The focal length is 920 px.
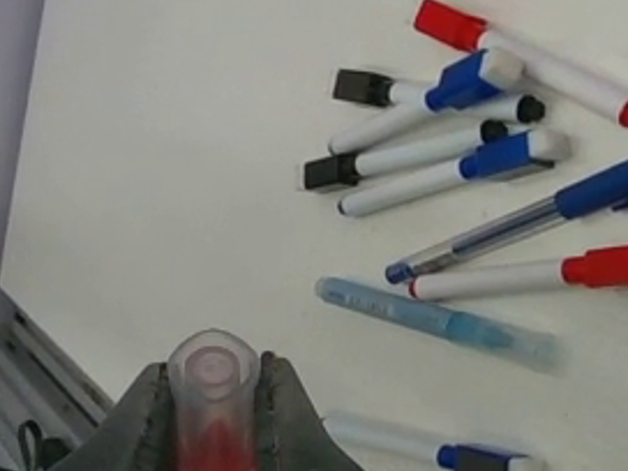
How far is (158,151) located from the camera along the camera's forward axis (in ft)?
1.751

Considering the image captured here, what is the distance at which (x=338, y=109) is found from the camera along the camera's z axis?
0.400 meters

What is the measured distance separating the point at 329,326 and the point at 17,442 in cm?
37.7

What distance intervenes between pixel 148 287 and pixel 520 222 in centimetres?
27.6

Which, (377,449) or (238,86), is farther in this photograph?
(238,86)

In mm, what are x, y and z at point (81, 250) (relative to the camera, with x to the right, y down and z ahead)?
(-158, 10, 611)

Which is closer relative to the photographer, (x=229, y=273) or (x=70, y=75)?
(x=229, y=273)

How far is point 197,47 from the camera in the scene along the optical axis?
0.506 m

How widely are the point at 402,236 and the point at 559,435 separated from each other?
4.01 inches

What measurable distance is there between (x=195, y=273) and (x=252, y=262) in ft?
0.180

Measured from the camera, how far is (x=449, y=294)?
329 millimetres

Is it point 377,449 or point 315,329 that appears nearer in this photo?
point 377,449

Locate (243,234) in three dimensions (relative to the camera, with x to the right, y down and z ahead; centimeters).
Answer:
(-3.5, 0.0, 45.1)

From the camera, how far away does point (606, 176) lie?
27.9 centimetres

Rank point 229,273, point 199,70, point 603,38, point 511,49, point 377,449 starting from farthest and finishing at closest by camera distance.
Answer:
point 199,70, point 229,273, point 377,449, point 511,49, point 603,38

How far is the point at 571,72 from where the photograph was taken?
0.295 metres

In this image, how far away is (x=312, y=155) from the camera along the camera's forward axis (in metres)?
0.411

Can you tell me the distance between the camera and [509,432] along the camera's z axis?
12.16 inches

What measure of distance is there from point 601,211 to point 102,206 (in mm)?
376

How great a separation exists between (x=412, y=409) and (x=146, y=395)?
238mm

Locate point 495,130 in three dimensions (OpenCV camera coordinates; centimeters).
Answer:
(6.2, -3.6, 32.1)

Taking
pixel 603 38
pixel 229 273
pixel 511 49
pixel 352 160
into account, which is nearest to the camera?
pixel 603 38

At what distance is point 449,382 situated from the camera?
0.332 meters
